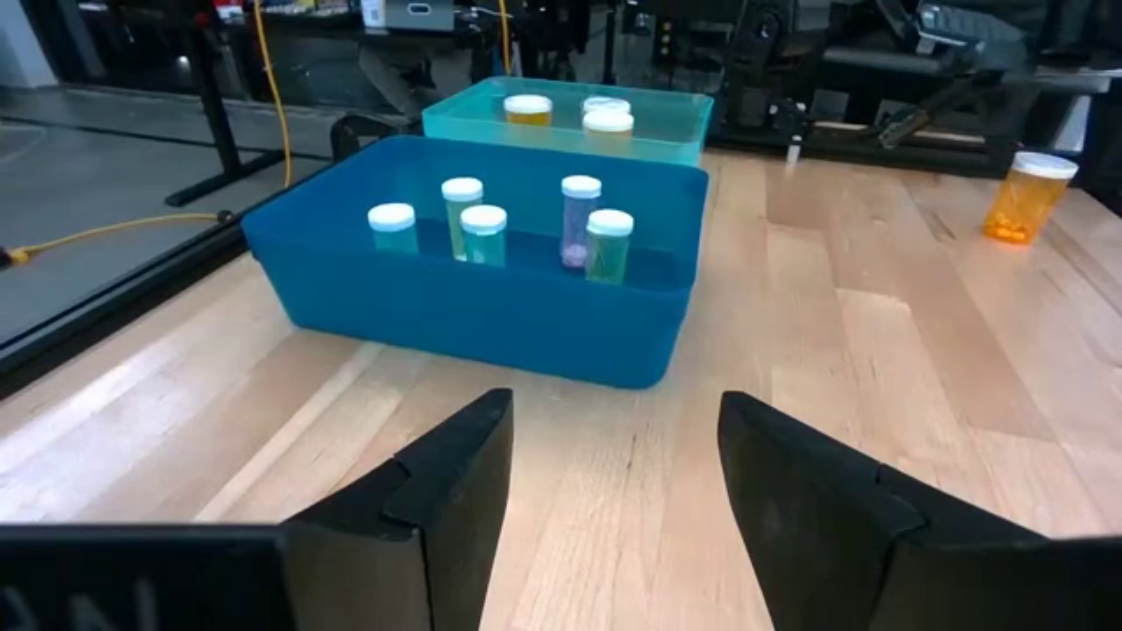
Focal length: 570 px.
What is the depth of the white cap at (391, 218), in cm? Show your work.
Actual span ~ 2.7 cm
Edges: (369, 218), (414, 218)
Span in pixels = 414 - 369 = 45 px
Depth = focal length * actual span / span in pixels = 570 * 2.7 / 45 = 34.2 cm
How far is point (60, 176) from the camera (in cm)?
242.2
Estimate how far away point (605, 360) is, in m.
0.305
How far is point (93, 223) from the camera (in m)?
2.064
